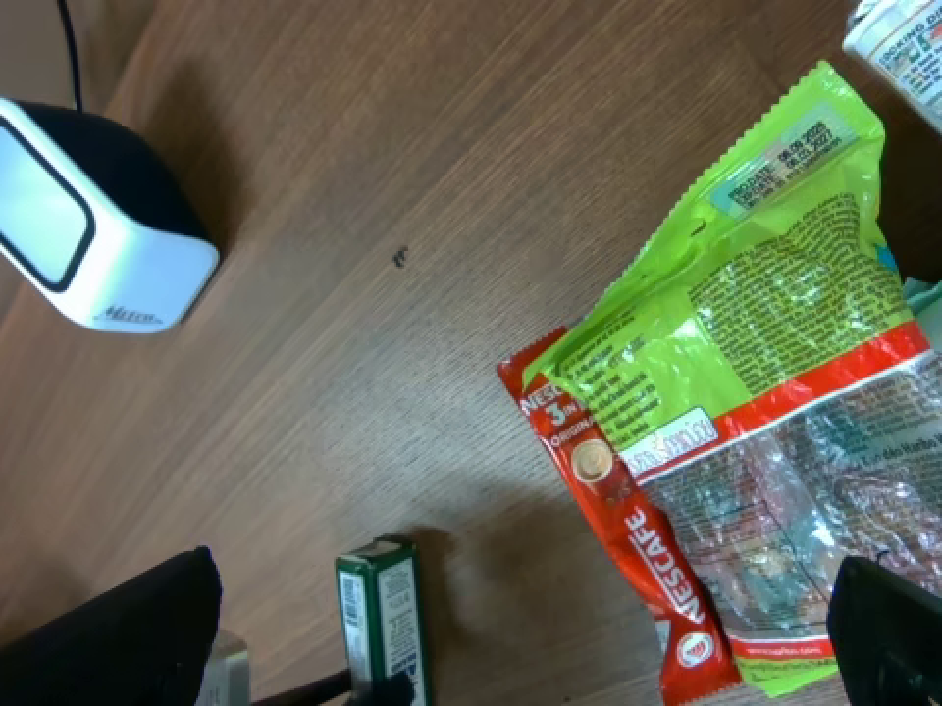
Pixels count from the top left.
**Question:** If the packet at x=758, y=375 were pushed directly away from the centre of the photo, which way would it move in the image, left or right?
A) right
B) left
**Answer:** A

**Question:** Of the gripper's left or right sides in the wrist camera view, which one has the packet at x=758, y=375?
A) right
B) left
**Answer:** A

